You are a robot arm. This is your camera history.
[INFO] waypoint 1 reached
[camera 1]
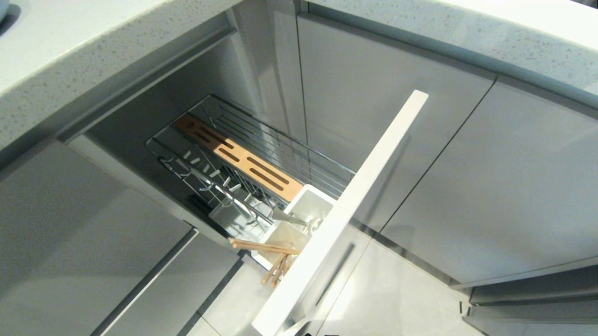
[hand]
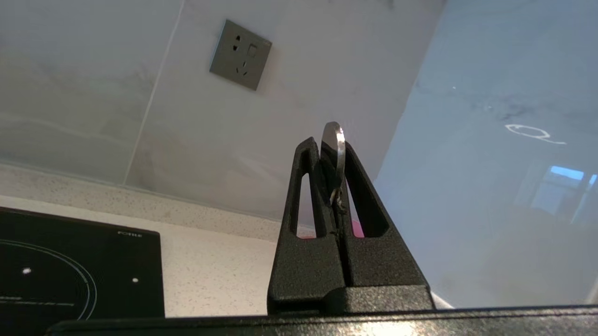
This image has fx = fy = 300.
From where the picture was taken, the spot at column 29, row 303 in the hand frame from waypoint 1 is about 24.8 cm away.
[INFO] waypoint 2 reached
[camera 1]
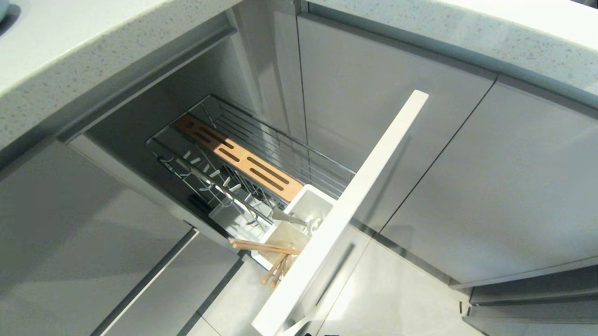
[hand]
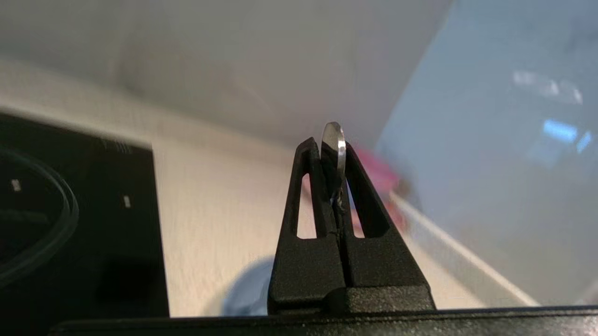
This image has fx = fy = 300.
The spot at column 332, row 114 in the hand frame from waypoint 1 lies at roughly 67.1 cm from the camera.
